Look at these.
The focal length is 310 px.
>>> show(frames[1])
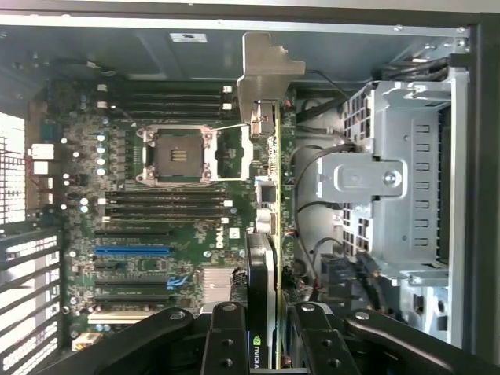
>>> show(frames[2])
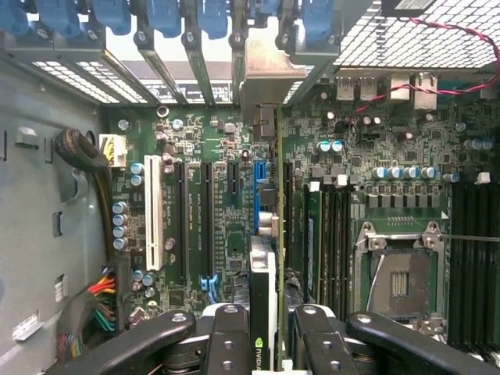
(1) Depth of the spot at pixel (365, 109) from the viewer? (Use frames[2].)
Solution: About 9.5 inches
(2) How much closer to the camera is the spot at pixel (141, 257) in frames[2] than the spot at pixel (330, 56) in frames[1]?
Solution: 2.5 inches
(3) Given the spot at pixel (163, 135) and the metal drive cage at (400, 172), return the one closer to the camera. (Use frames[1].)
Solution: The metal drive cage at (400, 172)
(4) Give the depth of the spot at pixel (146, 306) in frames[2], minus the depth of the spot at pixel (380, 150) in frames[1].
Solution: -2.5 inches
